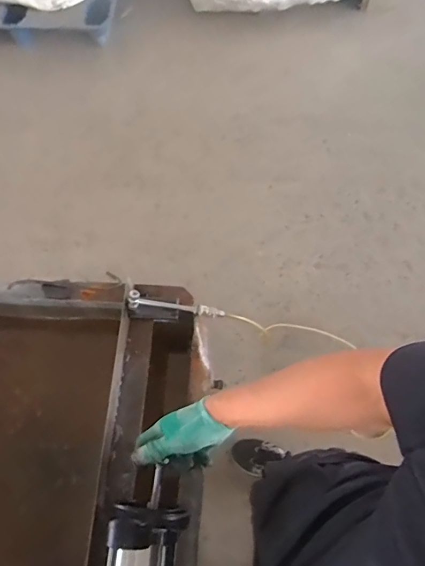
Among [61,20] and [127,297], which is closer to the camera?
[127,297]

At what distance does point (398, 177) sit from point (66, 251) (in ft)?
4.747

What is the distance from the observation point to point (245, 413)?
0.557m

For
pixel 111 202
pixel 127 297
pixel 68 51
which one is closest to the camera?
pixel 127 297

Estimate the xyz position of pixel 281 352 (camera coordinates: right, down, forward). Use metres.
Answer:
(0.237, 0.241, 1.466)

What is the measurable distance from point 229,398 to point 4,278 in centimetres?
132.9

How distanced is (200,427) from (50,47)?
2.131 metres

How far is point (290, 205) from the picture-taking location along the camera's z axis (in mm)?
1742

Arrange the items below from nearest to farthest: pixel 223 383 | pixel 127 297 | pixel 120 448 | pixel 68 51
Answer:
pixel 120 448, pixel 127 297, pixel 223 383, pixel 68 51

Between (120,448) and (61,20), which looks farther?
(61,20)

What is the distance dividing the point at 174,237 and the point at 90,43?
107.8 cm

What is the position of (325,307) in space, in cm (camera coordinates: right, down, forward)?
(41.9, 9.3, 158.1)

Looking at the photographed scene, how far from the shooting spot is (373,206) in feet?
5.800

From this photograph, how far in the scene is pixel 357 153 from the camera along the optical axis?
6.194ft

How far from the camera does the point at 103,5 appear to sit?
79.85 inches

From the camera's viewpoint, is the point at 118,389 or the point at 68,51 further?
the point at 68,51

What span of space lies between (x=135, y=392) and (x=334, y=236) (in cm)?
115.2

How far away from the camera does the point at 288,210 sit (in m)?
1.730

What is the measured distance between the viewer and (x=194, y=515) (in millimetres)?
652

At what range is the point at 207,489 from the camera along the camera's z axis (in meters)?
1.295

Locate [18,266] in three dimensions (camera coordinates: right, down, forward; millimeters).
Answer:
(-757, -66, 1656)

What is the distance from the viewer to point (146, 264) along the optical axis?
1.746m

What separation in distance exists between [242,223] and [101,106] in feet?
2.726
